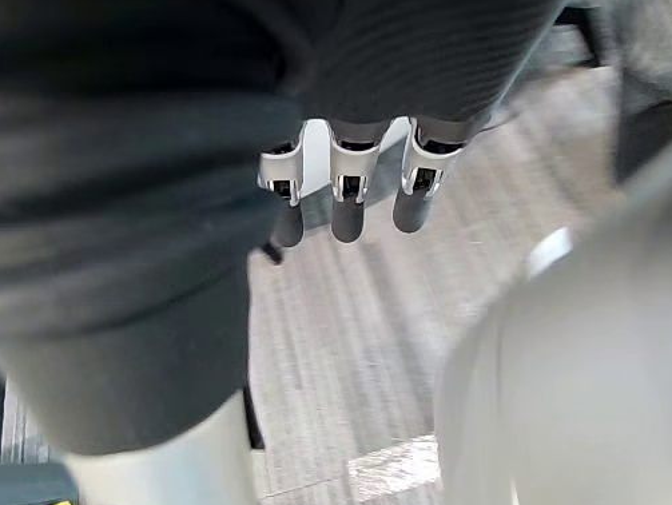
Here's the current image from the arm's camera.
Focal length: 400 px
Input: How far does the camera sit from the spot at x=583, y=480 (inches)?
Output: 6.1in or so.
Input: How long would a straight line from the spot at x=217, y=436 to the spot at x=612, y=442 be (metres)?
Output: It comes to 0.154m.
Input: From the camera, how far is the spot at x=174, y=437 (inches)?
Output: The camera is 2.4in from the spot at x=174, y=437.
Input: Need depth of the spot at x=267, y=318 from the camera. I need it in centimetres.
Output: Roughly 78.1cm.
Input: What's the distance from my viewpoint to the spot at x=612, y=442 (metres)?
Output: It's 0.151m away.
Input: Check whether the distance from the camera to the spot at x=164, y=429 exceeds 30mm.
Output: yes
